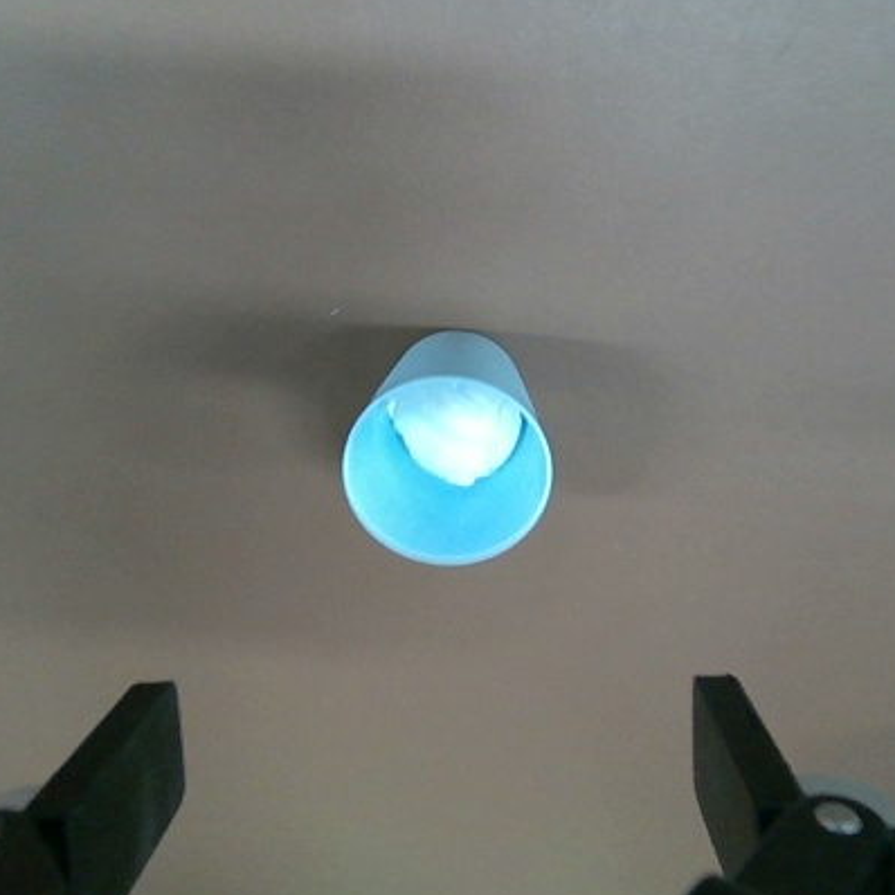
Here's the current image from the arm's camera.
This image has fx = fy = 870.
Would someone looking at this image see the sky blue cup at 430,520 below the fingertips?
no
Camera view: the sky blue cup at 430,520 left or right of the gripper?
left
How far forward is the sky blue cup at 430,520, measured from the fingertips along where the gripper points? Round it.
7 in
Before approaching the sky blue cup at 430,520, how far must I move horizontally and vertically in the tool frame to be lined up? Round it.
1 in left, 1 in down
